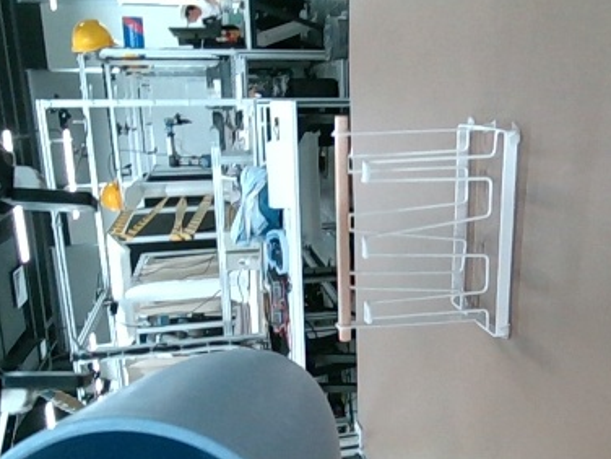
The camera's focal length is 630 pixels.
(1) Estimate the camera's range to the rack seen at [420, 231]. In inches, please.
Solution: 39.1
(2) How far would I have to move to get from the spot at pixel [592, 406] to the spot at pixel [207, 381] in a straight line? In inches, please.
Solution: 19.2
